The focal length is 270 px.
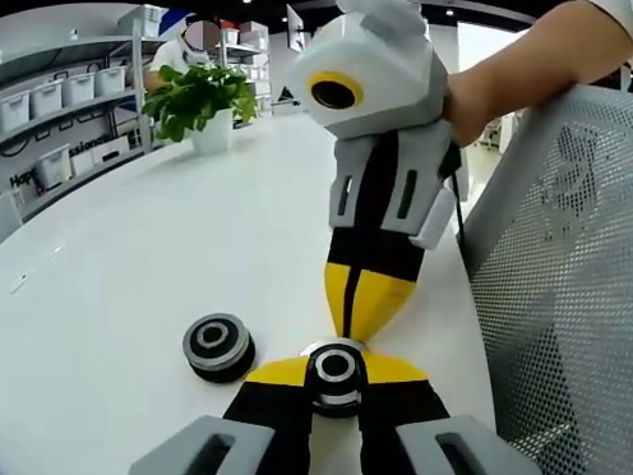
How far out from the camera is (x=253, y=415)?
6.6 cm

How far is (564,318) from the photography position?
106 mm

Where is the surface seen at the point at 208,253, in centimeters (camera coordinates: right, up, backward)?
(-10.9, -1.6, -25.7)

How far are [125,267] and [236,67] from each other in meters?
3.909

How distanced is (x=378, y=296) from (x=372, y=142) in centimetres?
9.2

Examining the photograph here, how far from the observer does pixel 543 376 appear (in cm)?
10.0

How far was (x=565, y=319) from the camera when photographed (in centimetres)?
10.5

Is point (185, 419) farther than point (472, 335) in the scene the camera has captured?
No

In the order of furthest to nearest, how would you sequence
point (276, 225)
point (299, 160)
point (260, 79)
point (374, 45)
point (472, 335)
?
point (260, 79) > point (299, 160) > point (276, 225) > point (472, 335) > point (374, 45)

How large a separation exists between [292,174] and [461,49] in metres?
5.996

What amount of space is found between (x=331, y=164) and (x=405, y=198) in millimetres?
393

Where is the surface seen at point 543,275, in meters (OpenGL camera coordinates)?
(0.158, -0.028, -0.139)

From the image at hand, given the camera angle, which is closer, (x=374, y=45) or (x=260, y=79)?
(x=374, y=45)

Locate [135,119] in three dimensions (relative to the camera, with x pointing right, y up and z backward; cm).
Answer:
(-188.2, 117.2, -211.0)

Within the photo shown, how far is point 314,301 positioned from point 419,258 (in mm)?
86

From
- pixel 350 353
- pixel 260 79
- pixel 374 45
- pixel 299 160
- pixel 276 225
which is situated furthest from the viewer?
pixel 260 79

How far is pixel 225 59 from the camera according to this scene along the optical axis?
278.0 cm

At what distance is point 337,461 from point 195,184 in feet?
1.634

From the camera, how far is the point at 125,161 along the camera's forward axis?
1956 mm

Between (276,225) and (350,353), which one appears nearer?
(350,353)

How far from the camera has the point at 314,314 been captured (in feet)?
0.585

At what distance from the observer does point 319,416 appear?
0.114 meters

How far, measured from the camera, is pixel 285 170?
48.8 cm
